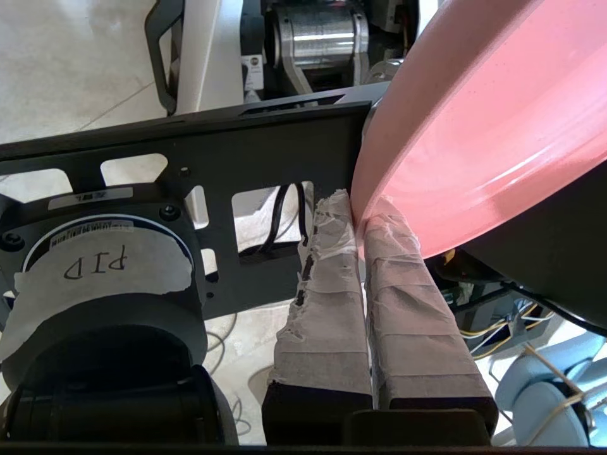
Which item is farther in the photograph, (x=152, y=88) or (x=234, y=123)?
(x=152, y=88)

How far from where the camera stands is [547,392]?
4.587 ft

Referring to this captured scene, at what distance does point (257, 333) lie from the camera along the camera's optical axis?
4.891ft

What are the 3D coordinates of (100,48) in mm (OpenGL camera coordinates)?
(-390, 344, -807)

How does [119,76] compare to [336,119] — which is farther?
[119,76]

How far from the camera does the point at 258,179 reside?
0.254 m

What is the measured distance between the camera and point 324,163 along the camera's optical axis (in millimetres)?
260

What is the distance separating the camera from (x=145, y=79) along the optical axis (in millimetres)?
863

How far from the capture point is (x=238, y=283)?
0.297m

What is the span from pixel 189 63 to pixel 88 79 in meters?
0.297

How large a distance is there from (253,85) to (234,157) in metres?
0.535

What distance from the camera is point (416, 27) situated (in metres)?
0.708

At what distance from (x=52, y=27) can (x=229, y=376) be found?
48.87 inches

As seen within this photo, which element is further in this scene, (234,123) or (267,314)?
(267,314)

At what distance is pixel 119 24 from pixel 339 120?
73.3 cm

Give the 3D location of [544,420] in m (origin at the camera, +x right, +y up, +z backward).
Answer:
(0.842, -0.674, -1.367)

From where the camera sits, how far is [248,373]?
1.599 metres
